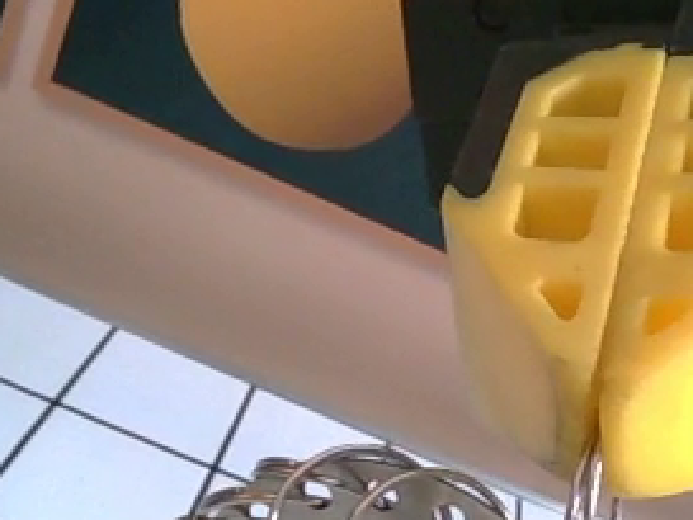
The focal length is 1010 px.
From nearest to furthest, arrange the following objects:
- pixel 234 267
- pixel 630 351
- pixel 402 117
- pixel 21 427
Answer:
pixel 630 351 → pixel 21 427 → pixel 402 117 → pixel 234 267

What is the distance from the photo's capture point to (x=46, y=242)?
78.0 cm

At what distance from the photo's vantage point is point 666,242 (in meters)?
0.12

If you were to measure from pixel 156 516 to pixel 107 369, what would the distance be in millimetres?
125

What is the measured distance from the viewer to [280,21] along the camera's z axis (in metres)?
0.68

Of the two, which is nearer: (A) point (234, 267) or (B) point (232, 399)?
(B) point (232, 399)

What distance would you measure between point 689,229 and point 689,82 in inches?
1.03

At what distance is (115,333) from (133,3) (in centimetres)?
22.2

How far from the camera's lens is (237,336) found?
788 mm

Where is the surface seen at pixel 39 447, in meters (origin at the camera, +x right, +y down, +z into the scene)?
(-0.168, 0.103, 0.582)

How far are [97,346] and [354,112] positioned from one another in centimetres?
22.9

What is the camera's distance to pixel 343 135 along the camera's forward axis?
70.9 cm

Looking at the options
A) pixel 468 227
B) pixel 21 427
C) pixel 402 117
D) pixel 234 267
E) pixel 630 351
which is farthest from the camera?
pixel 234 267

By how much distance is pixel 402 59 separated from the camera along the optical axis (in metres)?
0.68

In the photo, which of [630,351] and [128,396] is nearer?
[630,351]

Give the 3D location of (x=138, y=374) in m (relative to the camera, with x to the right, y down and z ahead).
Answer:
(-0.131, 0.073, 0.666)

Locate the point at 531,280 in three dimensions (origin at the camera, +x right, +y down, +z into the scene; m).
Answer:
(0.022, 0.002, 0.118)

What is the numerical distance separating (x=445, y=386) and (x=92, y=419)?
0.28 m

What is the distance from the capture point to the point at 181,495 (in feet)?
1.94

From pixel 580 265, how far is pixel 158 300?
0.69 meters

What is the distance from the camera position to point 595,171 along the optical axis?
12.9 centimetres

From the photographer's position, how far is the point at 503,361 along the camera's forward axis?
0.12m

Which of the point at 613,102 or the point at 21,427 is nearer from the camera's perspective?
the point at 613,102
